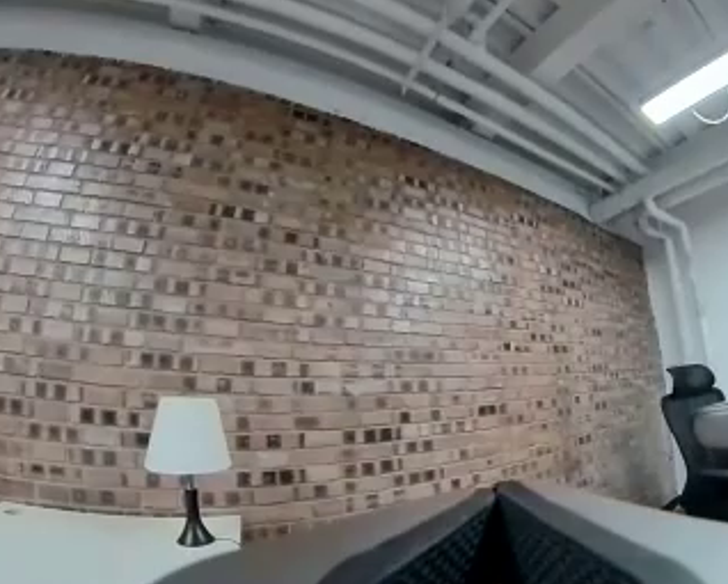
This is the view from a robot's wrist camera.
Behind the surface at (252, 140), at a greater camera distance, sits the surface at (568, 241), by 0.6 meters.
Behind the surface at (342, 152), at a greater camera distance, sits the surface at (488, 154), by 0.3 meters.
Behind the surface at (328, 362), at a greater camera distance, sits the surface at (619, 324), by 0.7 meters.
